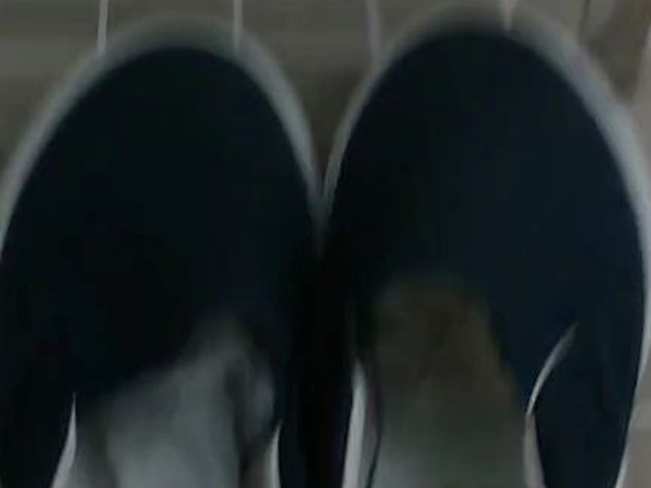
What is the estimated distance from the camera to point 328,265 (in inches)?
13.82

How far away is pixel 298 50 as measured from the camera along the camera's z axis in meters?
0.445

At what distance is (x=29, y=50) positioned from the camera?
0.449 m

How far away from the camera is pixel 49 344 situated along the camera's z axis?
1.010ft

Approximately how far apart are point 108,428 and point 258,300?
0.148 ft

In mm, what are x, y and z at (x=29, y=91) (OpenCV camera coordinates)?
(-95, -49, 439)

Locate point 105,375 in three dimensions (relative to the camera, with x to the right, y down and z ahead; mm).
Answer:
(-49, 29, 302)

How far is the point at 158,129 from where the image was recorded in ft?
1.110

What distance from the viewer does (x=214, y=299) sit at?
31.0 cm

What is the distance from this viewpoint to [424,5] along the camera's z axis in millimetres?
454

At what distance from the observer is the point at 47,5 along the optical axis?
1.510 feet

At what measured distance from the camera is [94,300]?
31.1cm

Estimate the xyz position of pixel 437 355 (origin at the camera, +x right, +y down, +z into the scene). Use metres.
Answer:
(0.025, 0.025, 0.311)
